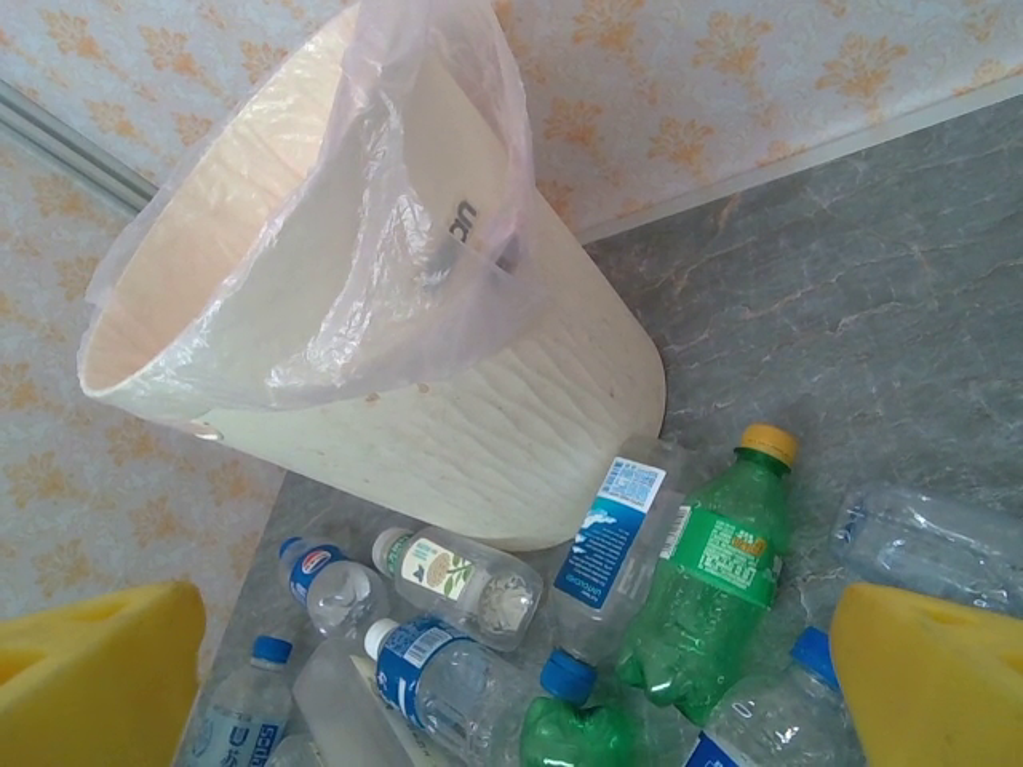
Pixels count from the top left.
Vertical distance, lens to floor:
0.36 metres.
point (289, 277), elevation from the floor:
0.29 metres.
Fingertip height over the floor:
0.29 metres.
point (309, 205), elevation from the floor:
0.30 metres.
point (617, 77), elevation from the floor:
0.12 metres.
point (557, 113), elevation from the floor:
0.11 metres.
